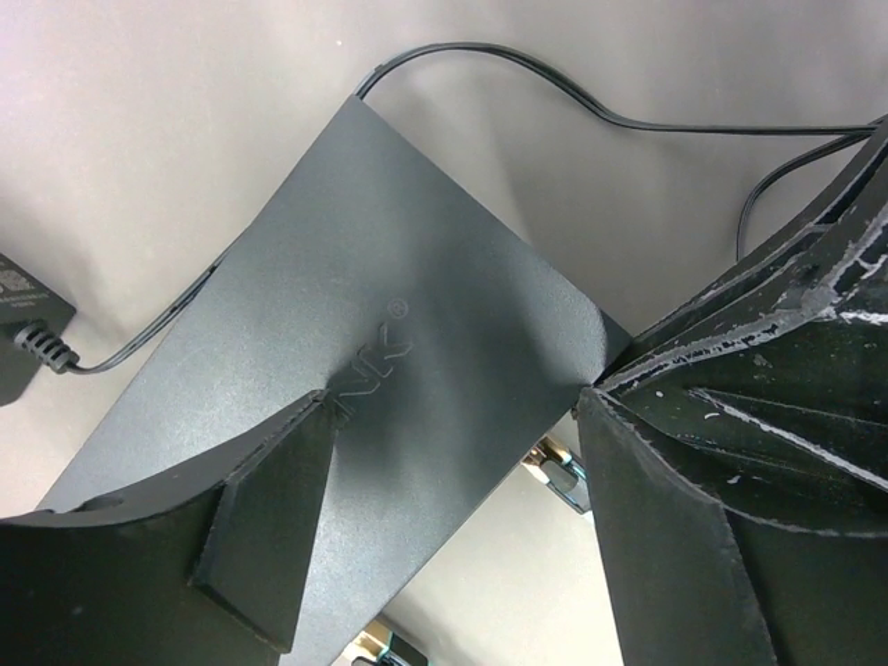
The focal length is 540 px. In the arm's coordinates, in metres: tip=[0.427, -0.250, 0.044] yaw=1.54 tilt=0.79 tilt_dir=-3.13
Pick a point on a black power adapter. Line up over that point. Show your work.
Black power adapter: pixel (32, 308)
Going straight down, the gripper lands at: (454, 403)
Error right in the picture ≈ -0.132 m
Error up in the picture ≈ 0.026 m
Picture right, in the arm's axes = (cos(yaw), sin(yaw)) = (cos(1.54), sin(1.54)) = (0.031, 1.000)
Picture up, in the arm's axes = (-sin(yaw), cos(yaw)) = (-1.000, 0.031)
Move = error right · picture right + error up · picture up = -0.132 · (0.031, 1.000) + 0.026 · (-1.000, 0.031) = (-0.030, -0.131) m
Target = tip + move = (0.427, -0.250) + (-0.030, -0.131) = (0.397, -0.381) m
Distance to move = √((-0.030)² + (-0.131)²) = 0.134 m
Lined up before the move (within 0.02 m)? 0.134 ≥ 0.02, so no
